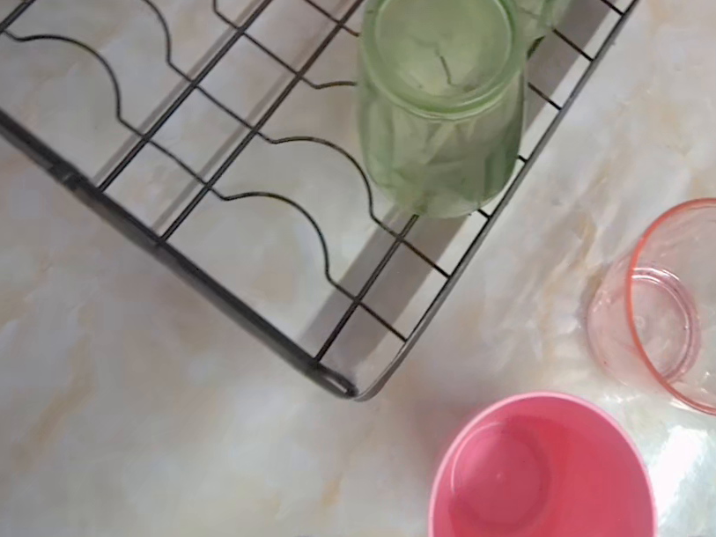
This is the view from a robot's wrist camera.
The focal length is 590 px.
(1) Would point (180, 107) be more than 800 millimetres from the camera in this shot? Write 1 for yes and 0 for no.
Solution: 0
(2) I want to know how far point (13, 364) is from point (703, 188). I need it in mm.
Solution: 368 millimetres.
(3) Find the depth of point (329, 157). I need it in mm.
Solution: 324 millimetres.
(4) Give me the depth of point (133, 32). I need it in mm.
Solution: 343 millimetres.
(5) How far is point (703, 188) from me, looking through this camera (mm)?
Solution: 309 millimetres.
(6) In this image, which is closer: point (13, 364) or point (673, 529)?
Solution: Point (673, 529).
